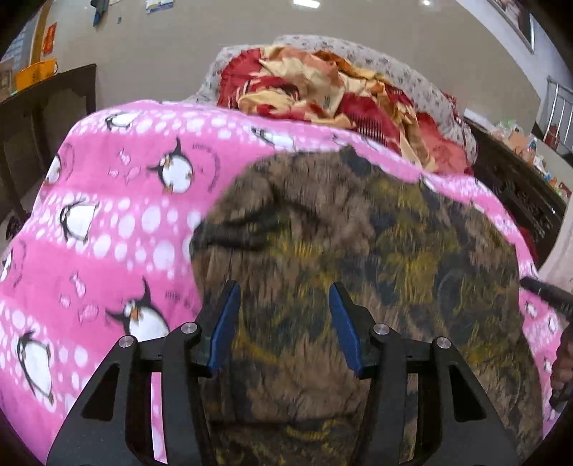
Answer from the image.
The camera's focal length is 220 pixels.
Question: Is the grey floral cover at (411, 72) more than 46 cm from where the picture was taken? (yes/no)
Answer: Yes.

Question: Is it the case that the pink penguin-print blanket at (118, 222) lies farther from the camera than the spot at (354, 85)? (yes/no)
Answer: No.

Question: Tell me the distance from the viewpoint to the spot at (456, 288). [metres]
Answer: 0.174 m.

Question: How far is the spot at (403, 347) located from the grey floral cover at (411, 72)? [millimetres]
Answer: 1067 mm.

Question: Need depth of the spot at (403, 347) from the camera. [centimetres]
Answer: 6.2 cm.

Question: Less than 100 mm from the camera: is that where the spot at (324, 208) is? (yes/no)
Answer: No.

